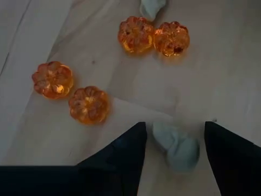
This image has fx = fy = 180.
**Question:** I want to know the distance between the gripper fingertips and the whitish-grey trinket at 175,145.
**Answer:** approx. 1.2 cm

